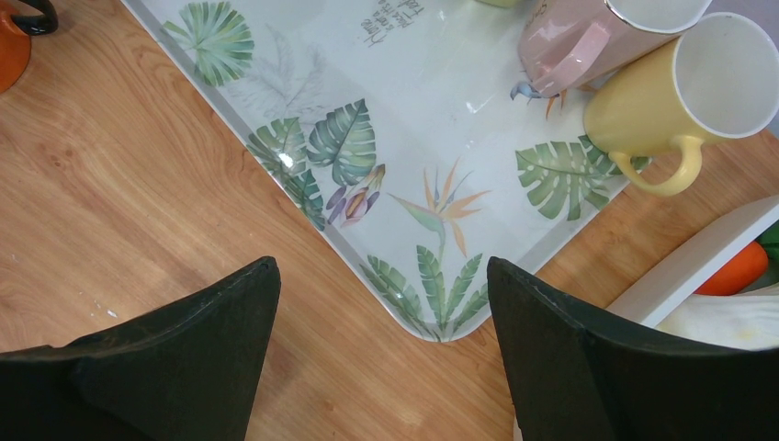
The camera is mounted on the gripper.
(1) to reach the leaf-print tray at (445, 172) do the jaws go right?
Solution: Yep.
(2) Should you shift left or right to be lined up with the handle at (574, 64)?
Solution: Right.
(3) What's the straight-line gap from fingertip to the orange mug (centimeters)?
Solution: ~32.6 centimetres.
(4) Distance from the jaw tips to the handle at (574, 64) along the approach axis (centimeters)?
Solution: ~13.8 centimetres.
